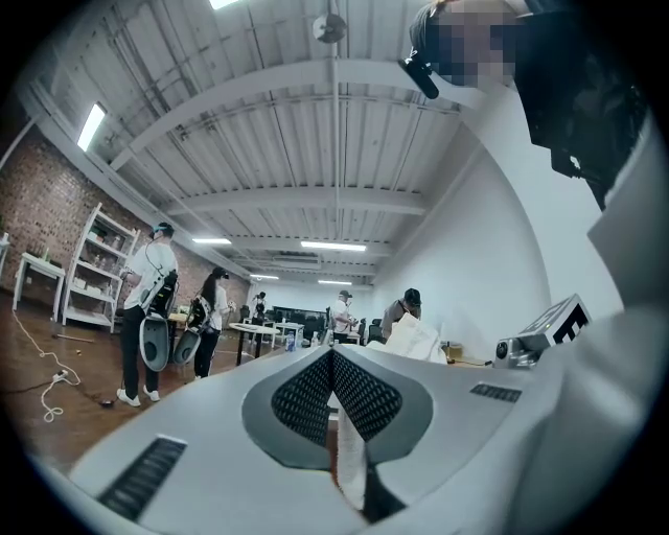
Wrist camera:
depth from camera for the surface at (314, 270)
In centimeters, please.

491.2 cm or so.

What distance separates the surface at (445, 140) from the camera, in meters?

That's 1.316 m.

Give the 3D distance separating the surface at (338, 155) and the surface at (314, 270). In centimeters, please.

I get 379.8 cm.

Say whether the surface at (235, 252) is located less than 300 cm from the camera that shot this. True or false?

false

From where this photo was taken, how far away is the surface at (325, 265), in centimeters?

About 499.7 cm from the camera.

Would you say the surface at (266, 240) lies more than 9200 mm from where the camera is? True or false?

false

